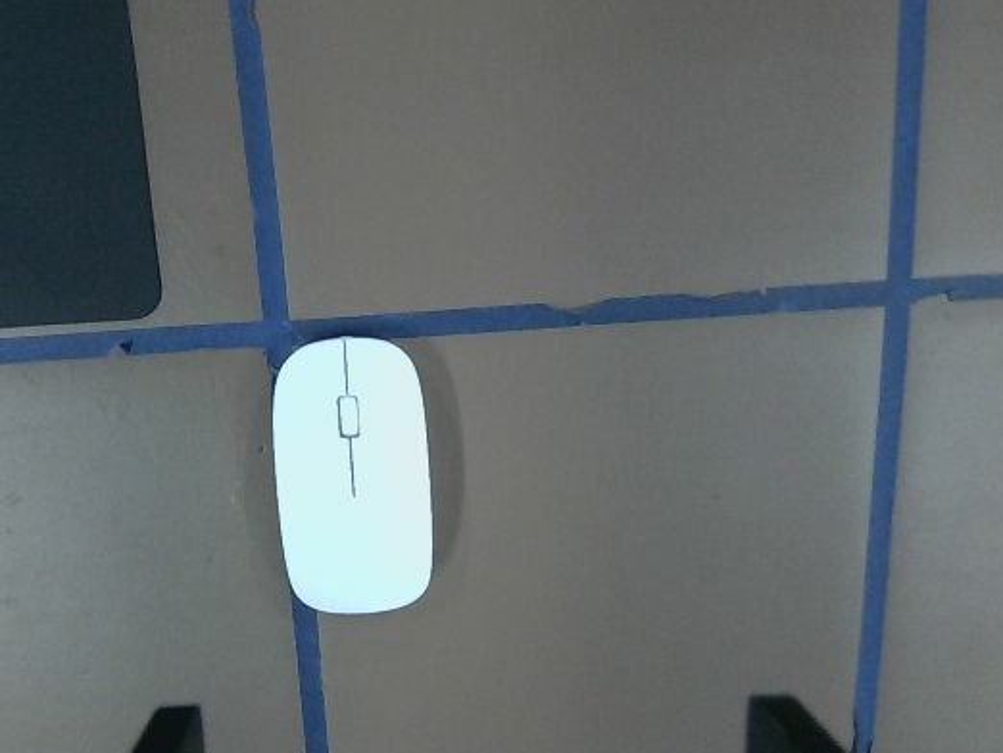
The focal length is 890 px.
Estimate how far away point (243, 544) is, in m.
0.366
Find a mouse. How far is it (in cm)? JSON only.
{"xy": [350, 444], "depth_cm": 34.5}
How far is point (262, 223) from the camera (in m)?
0.331
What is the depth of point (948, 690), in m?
0.393
